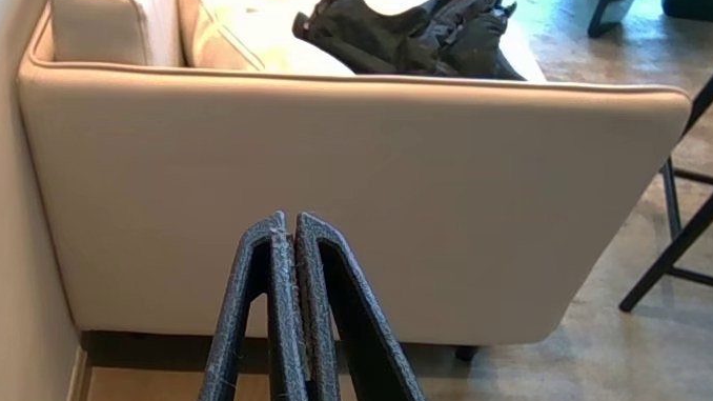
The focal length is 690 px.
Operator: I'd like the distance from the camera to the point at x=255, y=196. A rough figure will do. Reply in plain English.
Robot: Around 95 cm.
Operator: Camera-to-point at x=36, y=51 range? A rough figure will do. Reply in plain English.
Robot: Looks like 80 cm.
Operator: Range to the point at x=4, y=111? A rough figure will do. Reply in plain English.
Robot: The camera is 75 cm from the point at x=4, y=111.
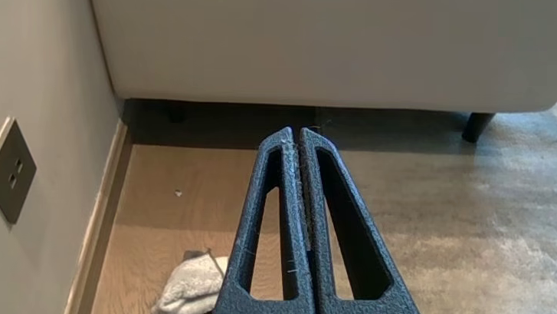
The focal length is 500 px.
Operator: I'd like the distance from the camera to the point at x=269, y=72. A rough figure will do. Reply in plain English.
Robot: Around 90 cm.
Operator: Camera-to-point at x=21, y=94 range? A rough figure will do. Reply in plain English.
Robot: Looks like 55 cm.
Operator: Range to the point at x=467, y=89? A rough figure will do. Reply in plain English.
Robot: The camera is 94 cm from the point at x=467, y=89.
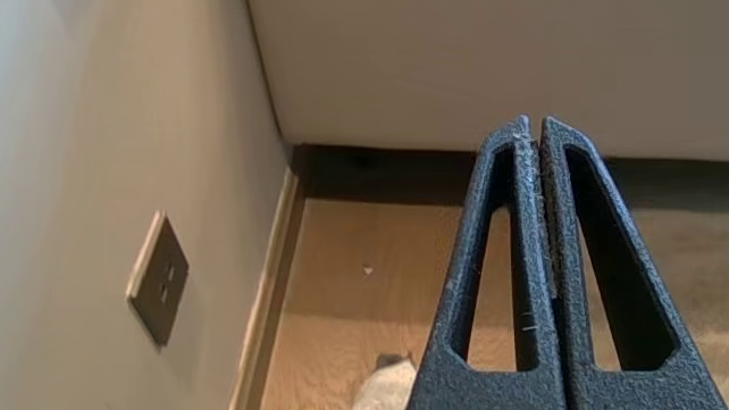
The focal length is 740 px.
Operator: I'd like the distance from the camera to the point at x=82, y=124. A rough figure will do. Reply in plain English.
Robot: Around 53 cm.
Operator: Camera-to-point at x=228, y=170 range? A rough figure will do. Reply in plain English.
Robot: Looks like 85 cm.
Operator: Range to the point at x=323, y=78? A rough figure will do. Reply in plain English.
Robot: The camera is 95 cm from the point at x=323, y=78.
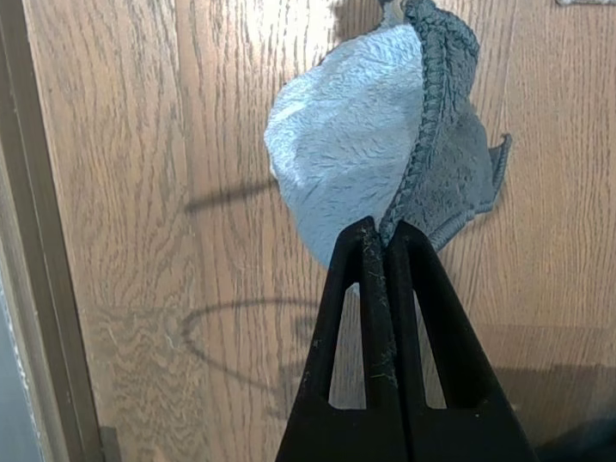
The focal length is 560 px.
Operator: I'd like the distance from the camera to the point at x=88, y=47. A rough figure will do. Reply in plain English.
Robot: Around 45 cm.
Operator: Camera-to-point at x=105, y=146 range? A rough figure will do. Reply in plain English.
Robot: Looks like 48 cm.
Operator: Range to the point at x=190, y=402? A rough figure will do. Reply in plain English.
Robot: The camera is 57 cm from the point at x=190, y=402.
